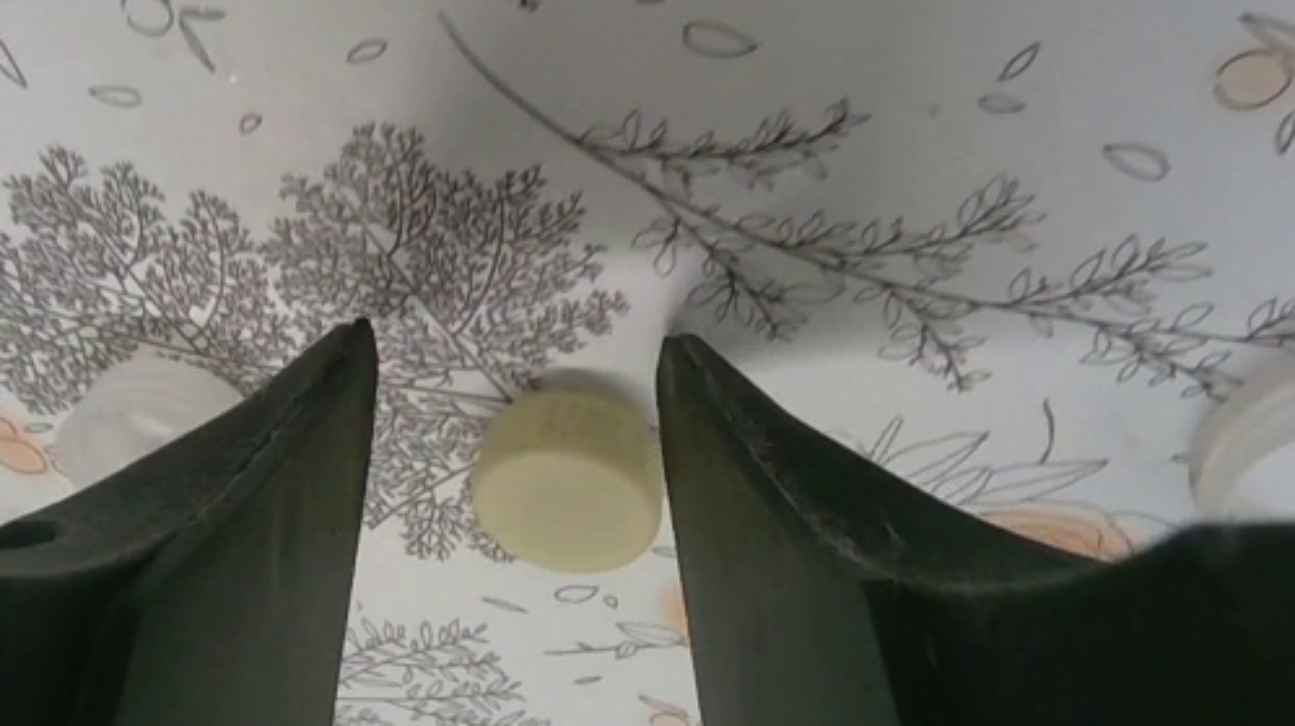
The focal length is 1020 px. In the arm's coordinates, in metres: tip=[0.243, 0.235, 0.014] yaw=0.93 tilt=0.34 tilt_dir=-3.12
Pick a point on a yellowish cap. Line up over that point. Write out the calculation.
Yellowish cap: pixel (569, 478)
Where the gripper would land: (520, 332)
Offset right in the image ~ 0.010 m
Offset up in the image ~ -0.020 m
Image right, in the arm's axes = (cos(yaw), sin(yaw)) = (cos(0.93), sin(0.93)) = (0.598, 0.802)
Image up, in the arm's axes = (-sin(yaw), cos(yaw)) = (-0.802, 0.598)
Move = offset right * image right + offset up * image up = 0.010 * (0.598, 0.802) + (-0.020) * (-0.802, 0.598) = (0.022, -0.004) m
Goal = tip + move = (0.243, 0.235) + (0.022, -0.004) = (0.265, 0.231) m
Distance to move = sqrt(0.022**2 + (-0.004)**2) = 0.022 m
Lined up before the move (within 0.02 m)? 0.022 >= 0.02, so no
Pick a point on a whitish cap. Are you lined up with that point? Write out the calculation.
Whitish cap: pixel (128, 410)
Where the gripper would land: (520, 332)
Offset right in the image ~ -0.068 m
Offset up in the image ~ -0.026 m
Image right, in the arm's axes = (cos(yaw), sin(yaw)) = (cos(0.93), sin(0.93)) = (0.598, 0.802)
Image up, in the arm's axes = (-sin(yaw), cos(yaw)) = (-0.802, 0.598)
Move = offset right * image right + offset up * image up = -0.068 * (0.598, 0.802) + (-0.026) * (-0.802, 0.598) = (-0.020, -0.070) m
Goal = tip + move = (0.243, 0.235) + (-0.020, -0.070) = (0.223, 0.165) m
Distance to move = sqrt((-0.020)**2 + (-0.070)**2) = 0.073 m
Lined up (within 0.02 m)? 0.073 >= 0.02, so no
